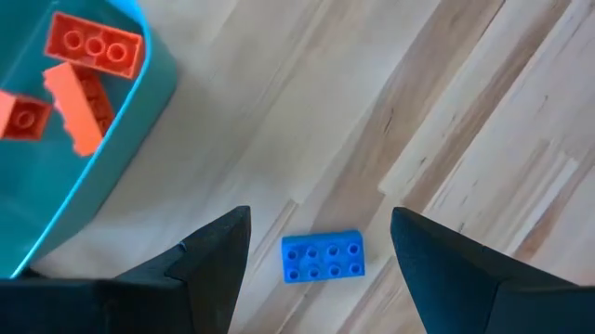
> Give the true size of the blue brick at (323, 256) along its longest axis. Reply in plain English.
Roughly 65 mm.
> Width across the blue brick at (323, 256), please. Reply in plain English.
I'd put it at 36 mm.
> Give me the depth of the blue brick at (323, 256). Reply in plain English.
It's roughly 244 mm from the lens.
